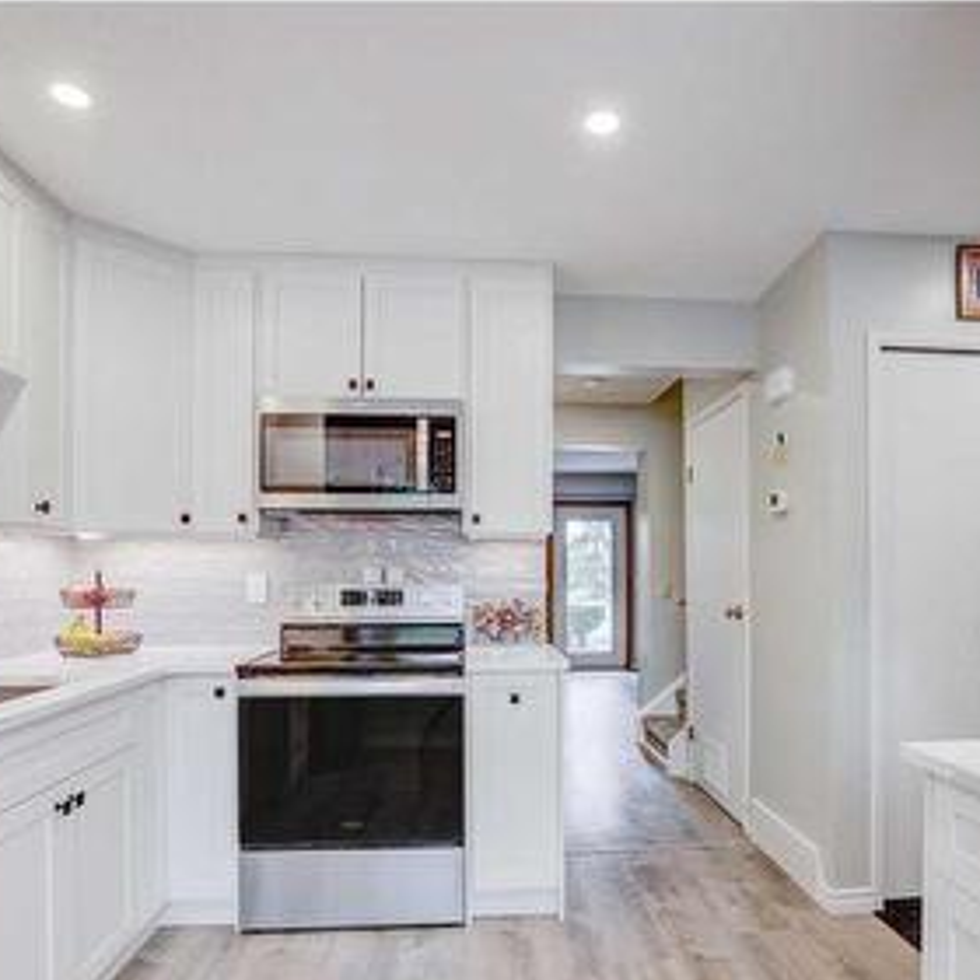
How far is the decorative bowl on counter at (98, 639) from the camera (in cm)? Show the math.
Endpoints: (55, 640), (141, 642)
True size ≈ 30.4 cm
Size in pixels = √((141 − 55)² + (642 − 640)²) = 86 px
Focal length ≈ 740 px
Distance = focal length × true size / size in pixels = 740 × 30.4 / 86 = 261.6 cm
